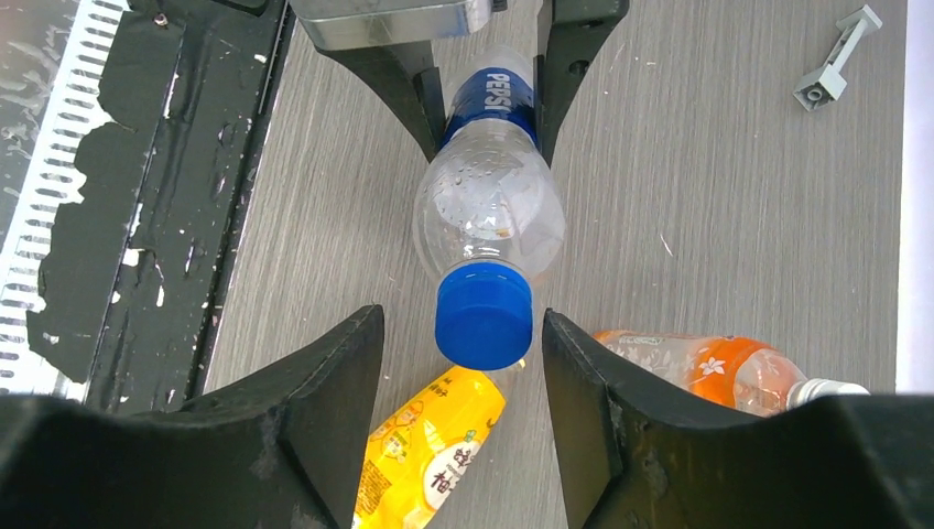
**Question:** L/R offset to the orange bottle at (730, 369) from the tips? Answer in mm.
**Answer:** right: 147 millimetres

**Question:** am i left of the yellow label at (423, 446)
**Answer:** no

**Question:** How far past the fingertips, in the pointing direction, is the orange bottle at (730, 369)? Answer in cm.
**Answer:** approximately 4.0 centimetres

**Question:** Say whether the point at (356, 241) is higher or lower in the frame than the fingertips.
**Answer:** higher

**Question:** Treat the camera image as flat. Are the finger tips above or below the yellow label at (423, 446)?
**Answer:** above

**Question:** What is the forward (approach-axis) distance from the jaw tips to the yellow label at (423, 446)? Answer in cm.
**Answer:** approximately 2.9 centimetres

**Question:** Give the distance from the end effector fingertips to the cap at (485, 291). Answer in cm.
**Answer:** approximately 1.7 centimetres

